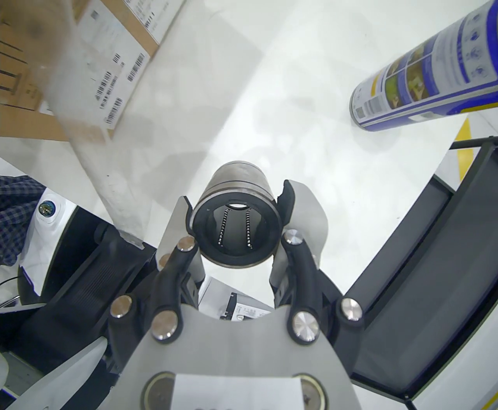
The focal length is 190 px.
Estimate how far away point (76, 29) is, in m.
0.119
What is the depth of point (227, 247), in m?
0.107
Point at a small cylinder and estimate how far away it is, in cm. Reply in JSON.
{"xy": [235, 224], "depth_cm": 12.1}
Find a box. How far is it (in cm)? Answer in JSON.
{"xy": [127, 32], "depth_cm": 16.1}
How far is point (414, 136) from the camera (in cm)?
22.3
